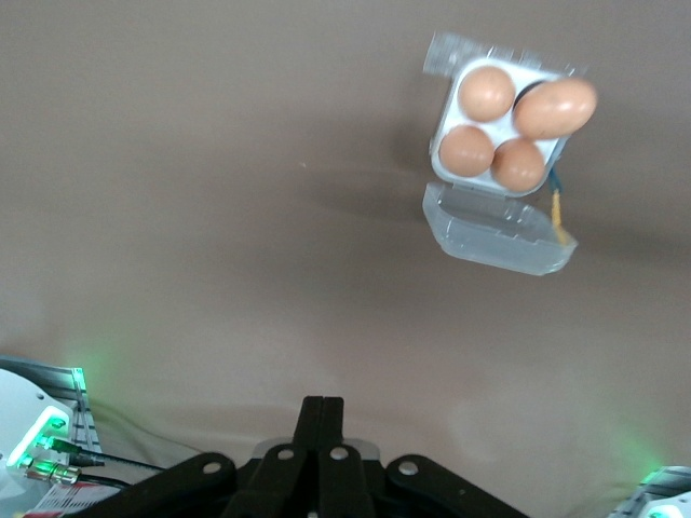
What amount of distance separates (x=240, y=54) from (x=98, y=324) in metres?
0.364

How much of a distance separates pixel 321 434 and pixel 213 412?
51.1cm

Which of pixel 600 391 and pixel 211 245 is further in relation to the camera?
pixel 600 391

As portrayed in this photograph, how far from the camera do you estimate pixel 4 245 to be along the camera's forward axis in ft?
1.486

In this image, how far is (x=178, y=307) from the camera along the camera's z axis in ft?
1.599

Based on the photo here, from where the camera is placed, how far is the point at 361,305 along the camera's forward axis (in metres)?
0.477

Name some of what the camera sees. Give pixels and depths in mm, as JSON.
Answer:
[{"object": "box", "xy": [445, 137], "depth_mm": 341}]

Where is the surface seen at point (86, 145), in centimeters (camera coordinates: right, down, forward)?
(-24.7, -11.2, 39.1)

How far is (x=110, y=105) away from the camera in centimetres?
37.1

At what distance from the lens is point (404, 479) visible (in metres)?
0.105

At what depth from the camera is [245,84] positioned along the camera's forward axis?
1.177 feet

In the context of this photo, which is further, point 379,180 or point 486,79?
point 379,180

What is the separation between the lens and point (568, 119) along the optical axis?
0.304 m

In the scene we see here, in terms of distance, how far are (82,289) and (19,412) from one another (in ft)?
0.674

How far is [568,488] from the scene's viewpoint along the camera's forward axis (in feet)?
2.112

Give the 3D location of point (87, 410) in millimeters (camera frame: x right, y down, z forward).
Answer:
(-372, 210, 592)

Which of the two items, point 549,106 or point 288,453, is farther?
point 549,106

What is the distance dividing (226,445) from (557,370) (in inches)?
18.70
